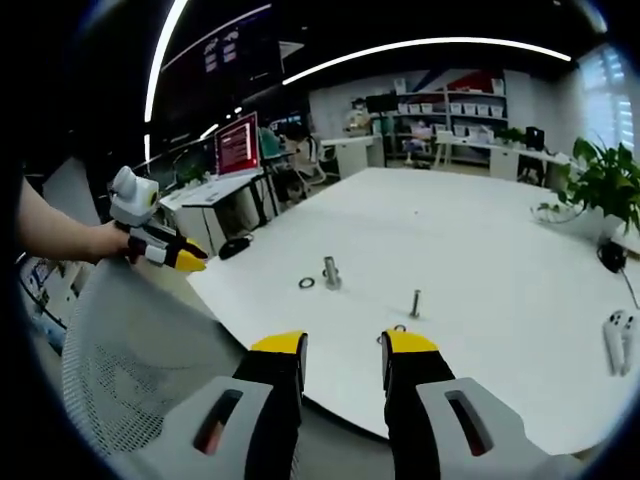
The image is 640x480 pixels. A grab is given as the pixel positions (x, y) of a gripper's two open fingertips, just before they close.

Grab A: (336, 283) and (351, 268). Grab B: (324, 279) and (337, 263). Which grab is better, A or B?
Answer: B

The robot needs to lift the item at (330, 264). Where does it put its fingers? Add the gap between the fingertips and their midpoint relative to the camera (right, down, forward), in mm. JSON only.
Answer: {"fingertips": [[321, 273], [341, 269]], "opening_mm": 38, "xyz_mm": [-10, 61, 404]}

